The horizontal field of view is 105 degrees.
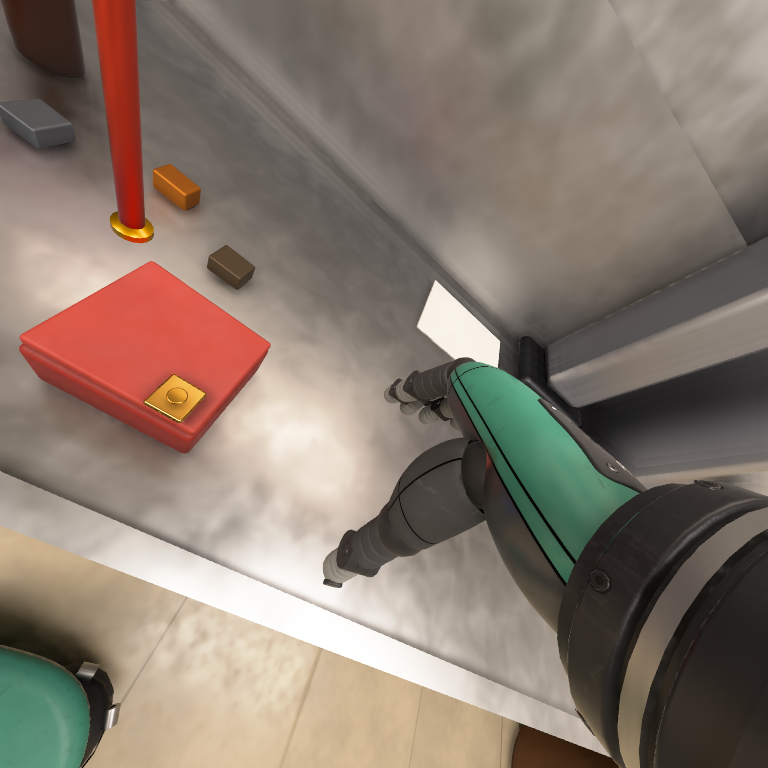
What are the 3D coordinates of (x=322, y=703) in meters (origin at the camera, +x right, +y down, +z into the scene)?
(-0.208, 1.079, 0.982)

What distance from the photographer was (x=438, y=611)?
1.385 feet

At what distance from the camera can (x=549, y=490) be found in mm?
71

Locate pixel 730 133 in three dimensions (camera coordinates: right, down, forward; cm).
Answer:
(64.1, -46.3, 53.7)

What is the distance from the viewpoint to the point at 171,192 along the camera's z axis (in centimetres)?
42.1

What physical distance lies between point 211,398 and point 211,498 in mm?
118

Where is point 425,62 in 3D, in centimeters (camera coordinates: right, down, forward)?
(8.1, -62.4, 56.4)

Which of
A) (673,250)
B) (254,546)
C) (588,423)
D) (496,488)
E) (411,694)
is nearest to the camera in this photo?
(496,488)

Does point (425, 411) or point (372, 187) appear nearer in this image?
point (425, 411)

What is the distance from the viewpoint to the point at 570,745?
47.52 inches

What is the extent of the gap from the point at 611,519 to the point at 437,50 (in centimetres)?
82.0

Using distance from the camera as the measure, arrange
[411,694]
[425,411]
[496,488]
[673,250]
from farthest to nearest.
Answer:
1. [411,694]
2. [673,250]
3. [425,411]
4. [496,488]

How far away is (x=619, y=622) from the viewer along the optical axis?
0.05 metres

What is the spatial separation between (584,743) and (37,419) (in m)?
0.84

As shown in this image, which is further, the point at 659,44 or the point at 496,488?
the point at 659,44

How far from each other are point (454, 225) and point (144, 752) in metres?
1.57

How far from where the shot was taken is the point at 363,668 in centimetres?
109.0

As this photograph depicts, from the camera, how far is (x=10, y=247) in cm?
30.7

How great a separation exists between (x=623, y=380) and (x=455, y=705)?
1.49m

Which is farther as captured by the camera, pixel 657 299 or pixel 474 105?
pixel 657 299

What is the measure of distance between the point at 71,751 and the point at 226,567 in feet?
2.27

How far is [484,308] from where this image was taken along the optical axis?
2.957 feet

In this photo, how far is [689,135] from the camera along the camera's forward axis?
554 millimetres
